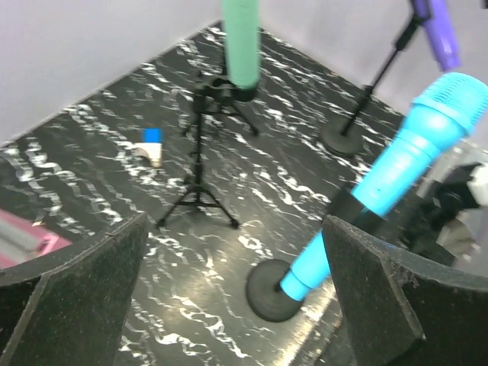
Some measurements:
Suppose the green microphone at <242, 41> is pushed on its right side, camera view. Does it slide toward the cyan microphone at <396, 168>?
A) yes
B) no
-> B
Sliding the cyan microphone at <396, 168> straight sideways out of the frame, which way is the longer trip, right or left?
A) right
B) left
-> B
